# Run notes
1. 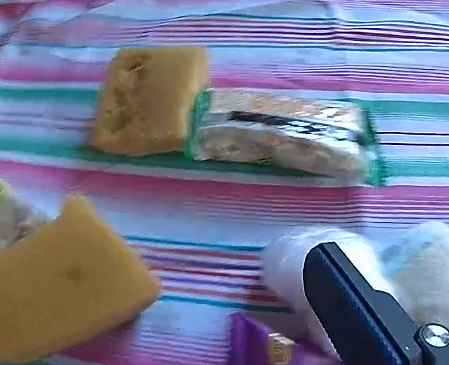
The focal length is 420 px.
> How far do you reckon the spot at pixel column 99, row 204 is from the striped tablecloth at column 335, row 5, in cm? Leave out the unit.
23.3
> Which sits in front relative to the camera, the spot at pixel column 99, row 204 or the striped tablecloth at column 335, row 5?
spot at pixel column 99, row 204
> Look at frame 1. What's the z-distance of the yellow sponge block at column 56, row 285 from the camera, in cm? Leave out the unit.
15.9
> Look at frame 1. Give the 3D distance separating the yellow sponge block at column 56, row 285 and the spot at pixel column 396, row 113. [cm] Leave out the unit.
22.1
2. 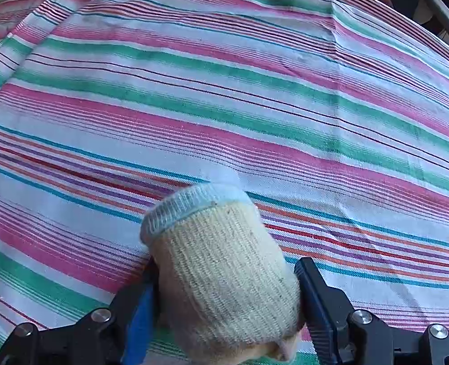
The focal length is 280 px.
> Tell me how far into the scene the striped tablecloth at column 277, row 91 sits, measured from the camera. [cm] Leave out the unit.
19.3
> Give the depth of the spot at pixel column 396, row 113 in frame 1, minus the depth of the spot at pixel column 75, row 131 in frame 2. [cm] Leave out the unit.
9.2
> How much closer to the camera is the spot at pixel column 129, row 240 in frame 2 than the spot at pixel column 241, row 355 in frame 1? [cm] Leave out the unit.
2.6
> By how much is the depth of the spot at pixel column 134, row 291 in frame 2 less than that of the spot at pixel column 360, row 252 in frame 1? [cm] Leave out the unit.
7.1
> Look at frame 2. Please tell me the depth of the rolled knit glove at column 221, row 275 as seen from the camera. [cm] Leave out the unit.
9.5
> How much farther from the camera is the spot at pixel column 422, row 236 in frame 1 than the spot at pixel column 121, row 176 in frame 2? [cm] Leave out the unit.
2.5
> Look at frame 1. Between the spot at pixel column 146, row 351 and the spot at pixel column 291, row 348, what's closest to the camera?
spot at pixel column 291, row 348
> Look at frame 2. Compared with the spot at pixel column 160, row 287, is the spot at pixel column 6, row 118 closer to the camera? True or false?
False.
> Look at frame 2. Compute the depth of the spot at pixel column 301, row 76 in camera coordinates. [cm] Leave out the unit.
20.4
